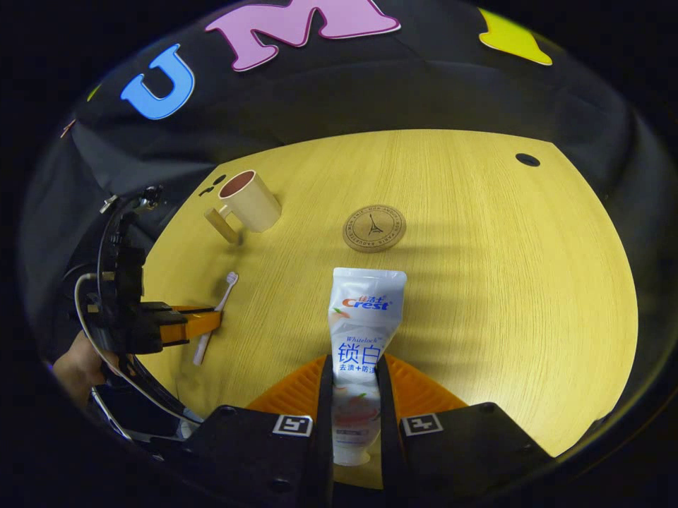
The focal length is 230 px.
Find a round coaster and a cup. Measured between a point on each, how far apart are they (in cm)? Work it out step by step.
Round coaster: at (375, 224), depth ~ 32.8 cm
Cup: at (246, 196), depth ~ 32.6 cm
Difference across the image ~ 21.2 cm
Depth difference = 32.8 - 32.6 = 0.2 cm
Total distance = sqrt(difference across the image**2 + depth difference**2) = sqrt(21.2**2 + 0.2**2) = 21.2 cm
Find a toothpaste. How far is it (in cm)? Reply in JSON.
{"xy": [366, 298], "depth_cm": 13.8}
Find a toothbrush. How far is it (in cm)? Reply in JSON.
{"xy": [234, 276], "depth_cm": 33.5}
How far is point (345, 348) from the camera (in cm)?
12.4
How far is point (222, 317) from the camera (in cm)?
30.7
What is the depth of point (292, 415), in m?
0.072
